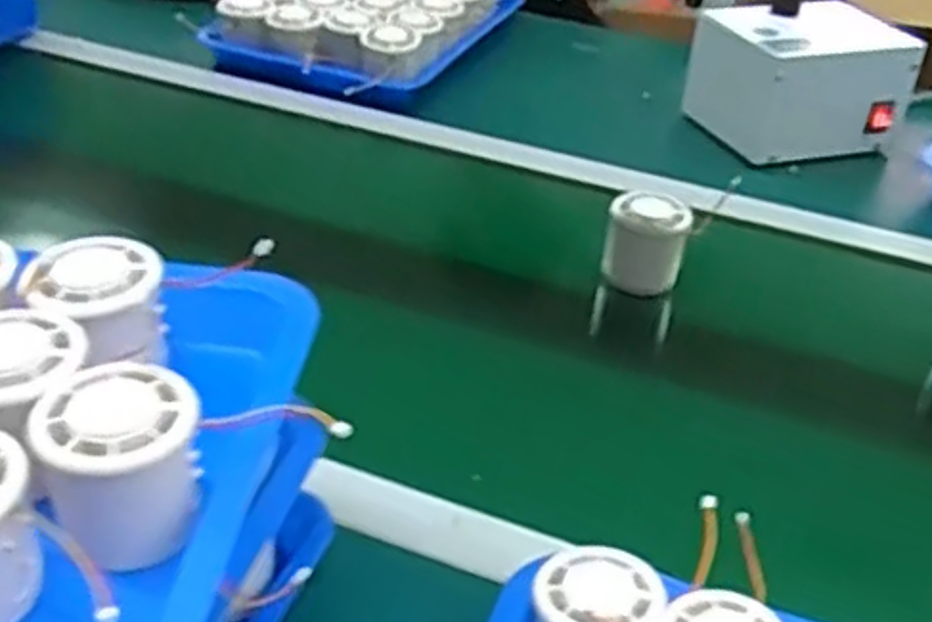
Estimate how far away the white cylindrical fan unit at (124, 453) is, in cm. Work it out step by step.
Opposite edges: (113, 362), (113, 572)
Actual size ~ 7.8 cm
Apparent size = 572 - 362 = 210 px
Focal length ~ 1080 px
Depth = focal length * actual size / apparent size = 1080 * 7.8 / 210 = 40.1 cm
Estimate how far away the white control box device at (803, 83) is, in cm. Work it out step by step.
Opposite edges: (682, 89), (920, 72)
Actual size ~ 22.1 cm
Apparent size = sqrt((920 - 682)**2 + (89 - 72)**2) = 239 px
Depth = focal length * actual size / apparent size = 1080 * 22.1 / 239 = 99.9 cm
